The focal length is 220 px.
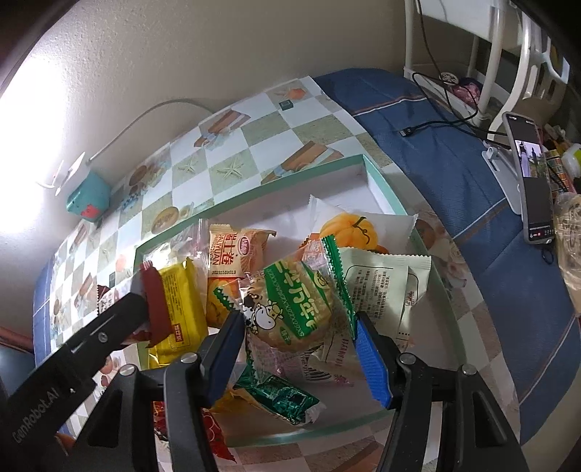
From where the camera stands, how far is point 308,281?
0.116 metres

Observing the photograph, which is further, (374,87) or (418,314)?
(374,87)

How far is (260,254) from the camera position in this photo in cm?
19.3

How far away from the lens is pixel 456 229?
0.186 meters

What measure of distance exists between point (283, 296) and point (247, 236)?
9.0cm

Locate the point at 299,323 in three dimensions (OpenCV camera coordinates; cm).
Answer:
(0.3, 3.3, 10.6)

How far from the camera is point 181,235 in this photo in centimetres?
21.6

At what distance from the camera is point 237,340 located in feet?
0.323

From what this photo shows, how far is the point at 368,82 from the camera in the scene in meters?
0.303

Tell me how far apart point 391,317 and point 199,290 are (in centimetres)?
14.3

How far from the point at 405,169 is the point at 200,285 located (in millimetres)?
247

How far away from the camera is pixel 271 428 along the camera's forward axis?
0.505 feet

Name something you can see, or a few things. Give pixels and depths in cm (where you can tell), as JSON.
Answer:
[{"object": "stand", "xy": [511, 188]}, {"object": "yellow packet", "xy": [182, 301], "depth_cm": 15.9}, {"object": "cartoon cow", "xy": [263, 317], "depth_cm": 10.7}, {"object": "box", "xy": [254, 192], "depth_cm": 21.6}]

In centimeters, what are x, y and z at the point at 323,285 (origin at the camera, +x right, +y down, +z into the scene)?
(1.5, 1.6, 11.6)

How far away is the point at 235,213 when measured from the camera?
0.225 metres

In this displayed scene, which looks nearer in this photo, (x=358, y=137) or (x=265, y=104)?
(x=358, y=137)

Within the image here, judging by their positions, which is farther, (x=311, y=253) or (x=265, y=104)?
(x=265, y=104)
